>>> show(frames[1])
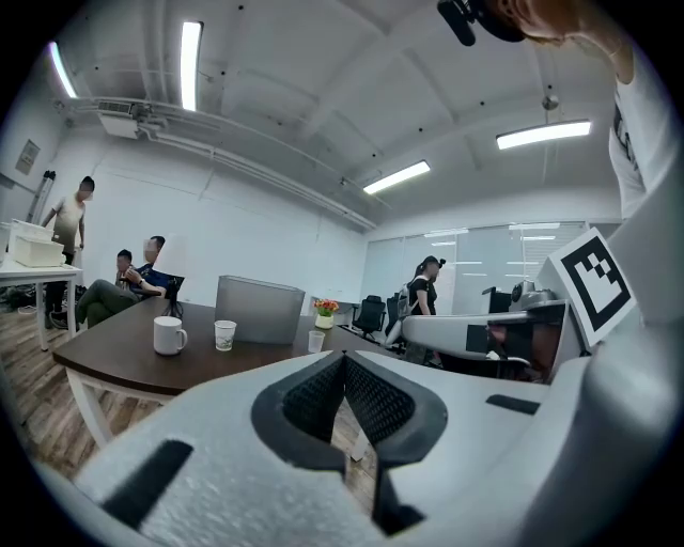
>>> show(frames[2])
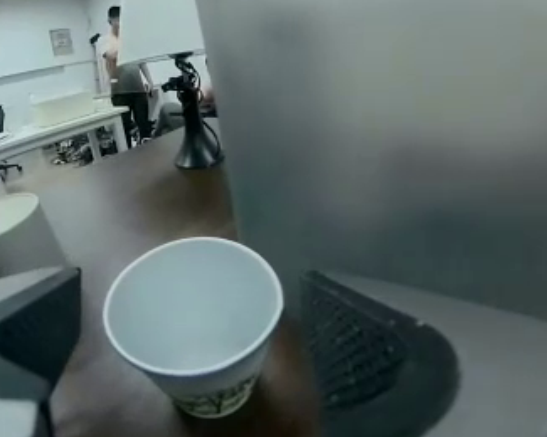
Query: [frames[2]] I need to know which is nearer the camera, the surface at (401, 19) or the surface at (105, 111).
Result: the surface at (401, 19)
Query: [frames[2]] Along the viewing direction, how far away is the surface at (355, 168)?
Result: approximately 0.3 feet
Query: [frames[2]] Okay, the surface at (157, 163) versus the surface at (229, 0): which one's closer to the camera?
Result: the surface at (229, 0)
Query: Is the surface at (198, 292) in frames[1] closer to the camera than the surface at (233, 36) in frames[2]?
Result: no
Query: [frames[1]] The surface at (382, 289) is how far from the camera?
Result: approximately 11.5 feet
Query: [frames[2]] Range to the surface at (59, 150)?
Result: approximately 8.6 feet
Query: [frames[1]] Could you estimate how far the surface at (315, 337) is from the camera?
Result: approximately 2.0 feet
